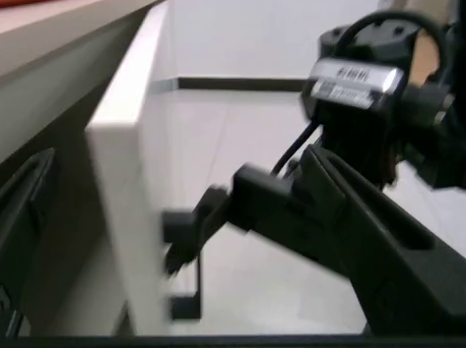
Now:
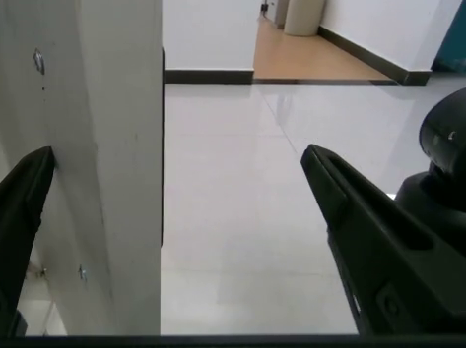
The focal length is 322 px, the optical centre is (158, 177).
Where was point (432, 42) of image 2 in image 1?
out of view
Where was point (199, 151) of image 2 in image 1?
hidden
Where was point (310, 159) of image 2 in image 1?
on the gripper
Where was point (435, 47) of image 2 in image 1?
out of view
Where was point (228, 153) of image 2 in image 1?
hidden
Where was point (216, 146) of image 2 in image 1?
hidden
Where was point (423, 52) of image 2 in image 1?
out of view
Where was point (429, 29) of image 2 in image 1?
out of view
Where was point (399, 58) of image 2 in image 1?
out of view
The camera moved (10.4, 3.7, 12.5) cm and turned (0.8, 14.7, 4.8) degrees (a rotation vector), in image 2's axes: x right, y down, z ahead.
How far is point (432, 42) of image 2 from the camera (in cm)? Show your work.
In image 1: out of view, so can't triangulate
Depth ≈ 167.5 cm
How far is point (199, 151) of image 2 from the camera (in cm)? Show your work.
In image 1: hidden, so can't triangulate
Depth ≈ 120.5 cm
